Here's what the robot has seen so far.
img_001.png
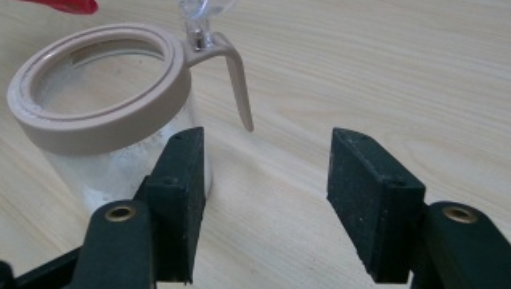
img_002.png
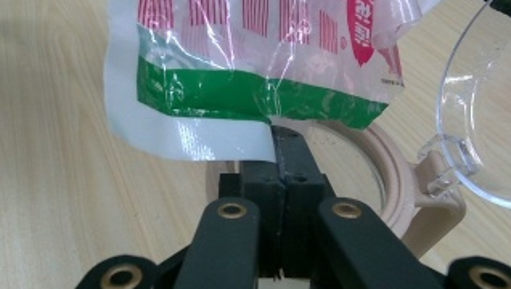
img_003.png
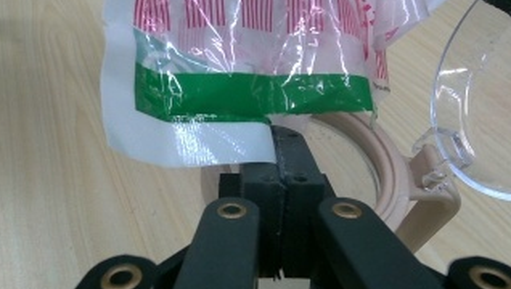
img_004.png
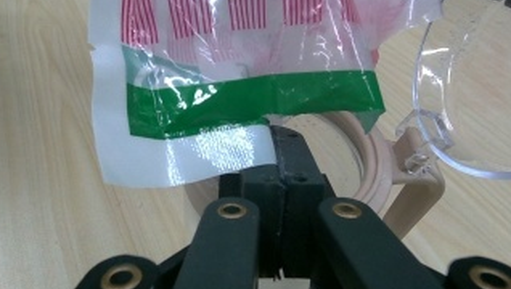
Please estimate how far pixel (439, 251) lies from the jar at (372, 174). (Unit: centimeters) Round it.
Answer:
12
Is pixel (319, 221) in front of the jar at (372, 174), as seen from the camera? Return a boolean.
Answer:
true
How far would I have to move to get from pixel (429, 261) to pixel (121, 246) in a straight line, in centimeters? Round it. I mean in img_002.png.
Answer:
18
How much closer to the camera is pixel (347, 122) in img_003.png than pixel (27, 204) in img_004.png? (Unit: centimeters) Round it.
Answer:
5
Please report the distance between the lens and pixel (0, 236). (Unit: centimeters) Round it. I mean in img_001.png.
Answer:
20
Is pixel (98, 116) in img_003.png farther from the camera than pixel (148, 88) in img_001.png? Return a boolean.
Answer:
true
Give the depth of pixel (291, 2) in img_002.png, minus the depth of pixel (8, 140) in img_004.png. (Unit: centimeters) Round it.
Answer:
-13
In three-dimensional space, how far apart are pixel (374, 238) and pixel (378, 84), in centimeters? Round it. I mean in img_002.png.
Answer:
6
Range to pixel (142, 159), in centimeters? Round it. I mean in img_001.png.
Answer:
15
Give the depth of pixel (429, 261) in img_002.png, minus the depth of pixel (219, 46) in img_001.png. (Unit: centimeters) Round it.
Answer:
6
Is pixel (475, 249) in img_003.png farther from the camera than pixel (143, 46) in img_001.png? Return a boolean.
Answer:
true
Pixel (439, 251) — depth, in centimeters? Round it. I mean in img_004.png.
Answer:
22
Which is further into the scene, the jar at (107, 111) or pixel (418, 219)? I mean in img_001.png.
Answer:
jar at (107, 111)
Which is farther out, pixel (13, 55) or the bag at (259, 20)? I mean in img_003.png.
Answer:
pixel (13, 55)
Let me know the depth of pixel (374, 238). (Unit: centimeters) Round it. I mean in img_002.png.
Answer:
7
